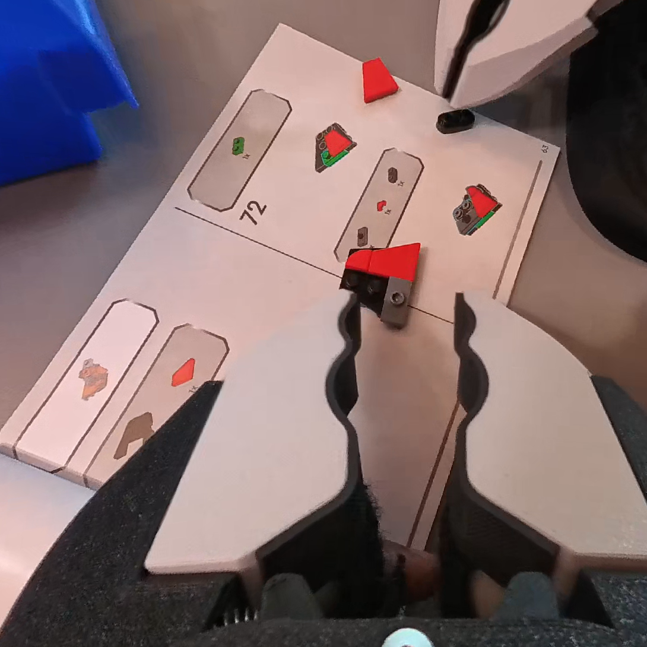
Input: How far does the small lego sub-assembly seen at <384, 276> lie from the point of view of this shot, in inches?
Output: 6.5 inches
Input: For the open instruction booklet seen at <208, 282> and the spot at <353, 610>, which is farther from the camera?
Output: the open instruction booklet seen at <208, 282>
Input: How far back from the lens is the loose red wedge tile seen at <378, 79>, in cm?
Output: 19.3 centimetres
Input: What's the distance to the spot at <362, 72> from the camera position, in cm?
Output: 20.0 centimetres
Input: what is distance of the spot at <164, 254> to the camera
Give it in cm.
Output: 17.6 centimetres
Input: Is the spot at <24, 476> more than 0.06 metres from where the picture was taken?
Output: yes
